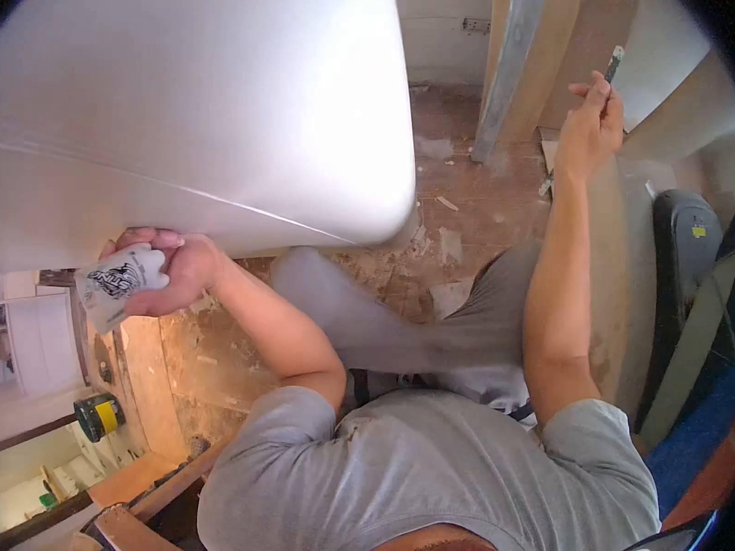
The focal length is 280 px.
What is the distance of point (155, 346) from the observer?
43.09 inches

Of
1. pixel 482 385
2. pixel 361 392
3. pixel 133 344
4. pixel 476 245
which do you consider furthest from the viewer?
pixel 133 344

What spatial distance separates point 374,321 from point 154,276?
12.99 inches

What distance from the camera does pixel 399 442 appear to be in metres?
0.263

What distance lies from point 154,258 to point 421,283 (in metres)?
0.750

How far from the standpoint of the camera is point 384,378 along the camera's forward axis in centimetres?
50.3

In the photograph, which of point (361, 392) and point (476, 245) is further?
point (476, 245)

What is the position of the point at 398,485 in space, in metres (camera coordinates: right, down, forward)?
(0.032, 0.188, 0.203)

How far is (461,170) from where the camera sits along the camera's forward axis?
83.4 centimetres

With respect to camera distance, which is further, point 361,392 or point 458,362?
point 361,392

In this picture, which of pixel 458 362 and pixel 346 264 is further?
pixel 346 264

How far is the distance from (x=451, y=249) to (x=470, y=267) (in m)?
0.079

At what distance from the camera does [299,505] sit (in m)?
0.173

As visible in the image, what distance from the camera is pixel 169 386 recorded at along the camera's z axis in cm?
108.1

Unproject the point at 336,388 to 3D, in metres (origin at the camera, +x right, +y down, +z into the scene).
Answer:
(-0.046, 0.170, 0.404)

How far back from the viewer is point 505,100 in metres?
0.532

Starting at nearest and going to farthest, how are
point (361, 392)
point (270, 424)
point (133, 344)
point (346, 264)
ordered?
point (270, 424), point (361, 392), point (346, 264), point (133, 344)

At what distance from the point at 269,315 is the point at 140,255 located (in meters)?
0.193

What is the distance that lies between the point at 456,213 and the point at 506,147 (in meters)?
0.295

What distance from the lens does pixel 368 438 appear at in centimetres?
26.9

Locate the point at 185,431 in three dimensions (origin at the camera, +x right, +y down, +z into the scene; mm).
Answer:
(-923, 801, 1063)

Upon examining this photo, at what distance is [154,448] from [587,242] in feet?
6.909

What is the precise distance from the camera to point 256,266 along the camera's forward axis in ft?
3.219
